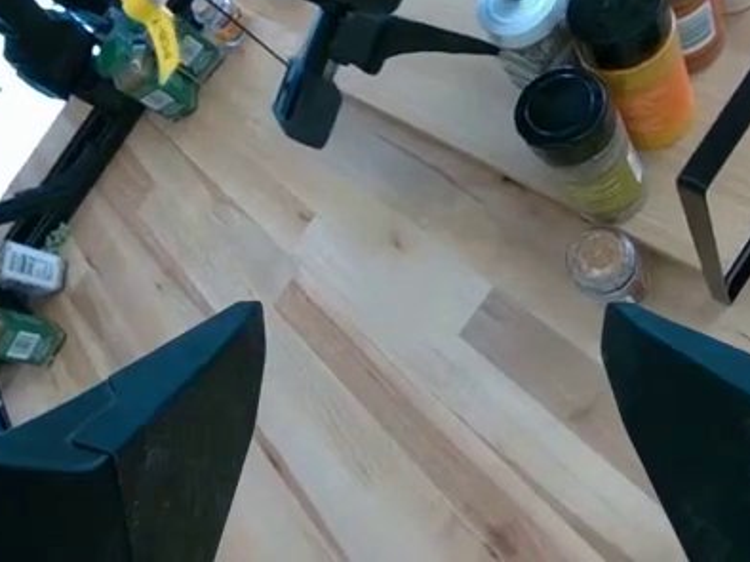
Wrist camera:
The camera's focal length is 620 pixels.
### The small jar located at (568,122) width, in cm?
Something like 3.5 cm.

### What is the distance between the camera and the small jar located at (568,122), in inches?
Depth: 11.1 in.

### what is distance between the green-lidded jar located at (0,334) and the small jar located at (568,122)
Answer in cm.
Around 61.7 cm, point to point.

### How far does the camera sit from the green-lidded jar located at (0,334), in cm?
That's 63.4 cm.

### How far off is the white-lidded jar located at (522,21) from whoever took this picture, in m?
That's 0.315 m.

